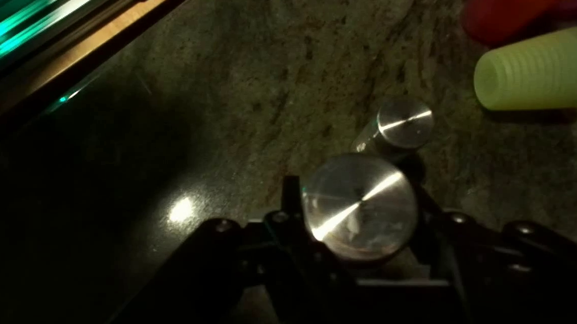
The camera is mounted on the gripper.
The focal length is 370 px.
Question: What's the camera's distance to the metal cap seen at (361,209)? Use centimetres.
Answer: 14.1

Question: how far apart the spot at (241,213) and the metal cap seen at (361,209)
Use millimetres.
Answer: 212

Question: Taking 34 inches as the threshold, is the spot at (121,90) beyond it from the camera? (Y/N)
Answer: N

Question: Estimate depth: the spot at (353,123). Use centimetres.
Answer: 37.3

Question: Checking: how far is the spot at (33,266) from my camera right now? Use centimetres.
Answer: 31.0

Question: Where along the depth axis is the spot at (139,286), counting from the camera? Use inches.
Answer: 12.4

